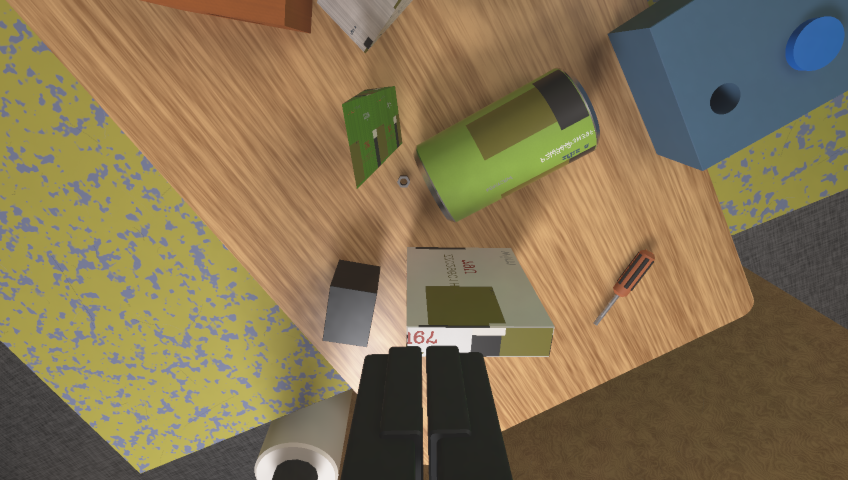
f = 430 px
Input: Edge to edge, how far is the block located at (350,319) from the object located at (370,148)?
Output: 10.6 centimeters
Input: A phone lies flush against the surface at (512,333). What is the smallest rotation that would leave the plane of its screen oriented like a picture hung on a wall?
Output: 89°
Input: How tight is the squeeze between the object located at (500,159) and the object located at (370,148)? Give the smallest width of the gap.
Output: 1.3 centimeters
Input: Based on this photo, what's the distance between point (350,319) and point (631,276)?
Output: 25.5 centimeters
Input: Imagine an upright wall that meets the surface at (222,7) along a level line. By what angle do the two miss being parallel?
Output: 89°
